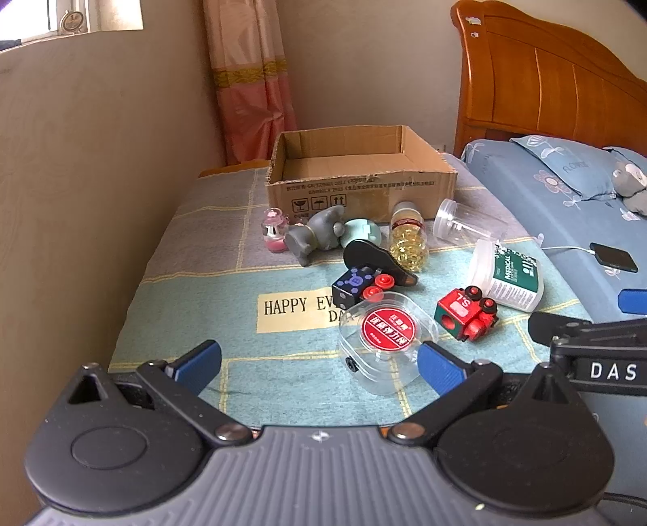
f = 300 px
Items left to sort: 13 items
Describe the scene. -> A cloth-covered table stands beside a bed with a wooden headboard, and a mix of small toys and clear containers is spread over it in front of an open carton. A dark gripper with blue pads reaches in from the bottom, and a pink curtain hangs in the background.
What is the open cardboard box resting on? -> The cloth-covered table
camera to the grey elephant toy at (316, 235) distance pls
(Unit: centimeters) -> 33.8 cm
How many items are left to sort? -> There are 13 items left to sort.
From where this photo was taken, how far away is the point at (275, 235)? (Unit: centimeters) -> 35.6 cm
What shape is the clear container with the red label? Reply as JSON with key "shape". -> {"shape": "round"}
